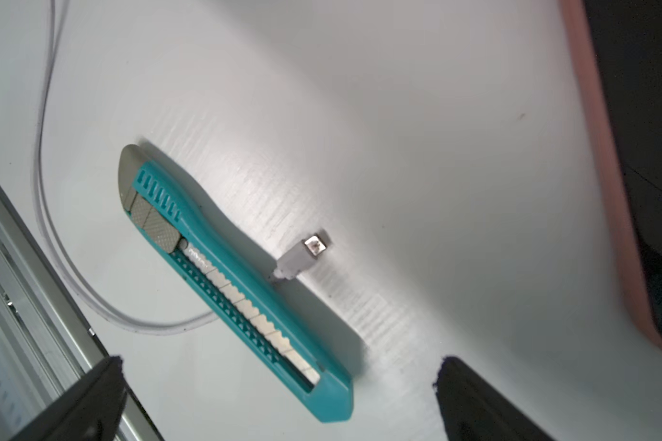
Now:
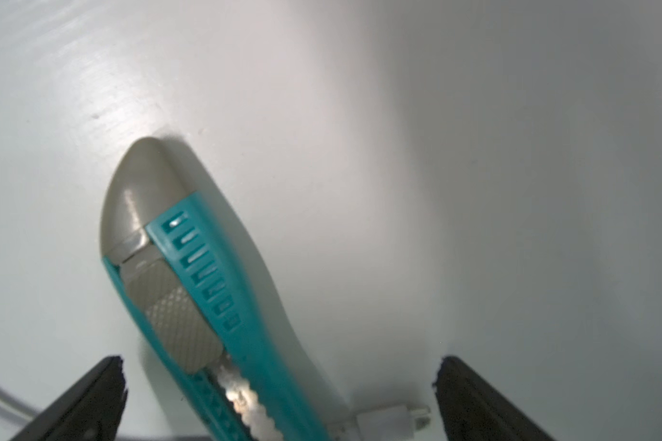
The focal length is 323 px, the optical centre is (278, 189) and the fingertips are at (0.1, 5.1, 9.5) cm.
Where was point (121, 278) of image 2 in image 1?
[131, 215]
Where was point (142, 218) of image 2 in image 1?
[130, 182]
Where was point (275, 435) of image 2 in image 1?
[226, 280]
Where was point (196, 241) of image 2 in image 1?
[152, 182]
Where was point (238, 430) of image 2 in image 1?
[205, 282]
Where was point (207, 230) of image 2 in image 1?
[157, 174]
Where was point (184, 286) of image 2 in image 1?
[153, 207]
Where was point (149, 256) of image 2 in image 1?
[138, 199]
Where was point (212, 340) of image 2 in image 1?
[174, 232]
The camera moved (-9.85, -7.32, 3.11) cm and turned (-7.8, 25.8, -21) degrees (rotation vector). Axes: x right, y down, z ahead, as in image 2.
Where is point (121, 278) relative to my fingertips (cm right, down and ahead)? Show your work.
Match in image 1: (131, 215)
Lens distortion: small
With the camera's turn undone = (131, 215) rotated by (7.8, -25.8, 21) degrees = (-100, 60)
Shift in x = -100 - 121 = -221 px
Pixels from centre = -100 - 278 = -378 px
Depth = (focal length · move right - pixels from centre · move ahead) / shift = (323 · (-9.85) - (-378) · 3.11) / (-221) = (-3181.55 - (-1175.58)) / (-221) = -2005.97 / (-221) = 9.1 cm
Right of the camera ≈ -4.4 cm
Down from the camera ≈ 2.3 cm
Offset = (right, down, depth) - fingertips = (-4.4, 2.3, 9.1) - (0.1, 5.1, 9.5) = (-4.5, -2.8, -0.4) cm
Would closing now pinch that exact spot? no
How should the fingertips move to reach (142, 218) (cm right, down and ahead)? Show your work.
Match in image 1: (130, 182)
Lens distortion: small
With the camera's turn undone = (130, 182) rotated by (7.8, -25.8, 21) degrees = (-87, 13)
Shift in x = -87 - 142 = -229 px
Pixels from centre = -87 - 278 = -365 px
Depth = (focal length · move right - pixels from centre · move ahead) / shift = (323 · (-9.85) - (-365) · 3.11) / (-229) = (-3181.55 - (-1135.15)) / (-229) = -2046.4 / (-229) = 8.9 cm
Right of the camera = (x - centre x) · depth / focal length = (142 - 278) · 8.9 / 323 = -3.7 cm
Down from the camera = (y - centre y) · depth / focal length = (218 - 189) · 8.9 / 323 = 0.8 cm
Offset = (right, down, depth) - fingertips = (-3.7, 0.8, 8.9) - (0.1, 5.1, 9.5) = (-3.8, -4.3, -0.6) cm
Would closing now pinch that exact spot? no
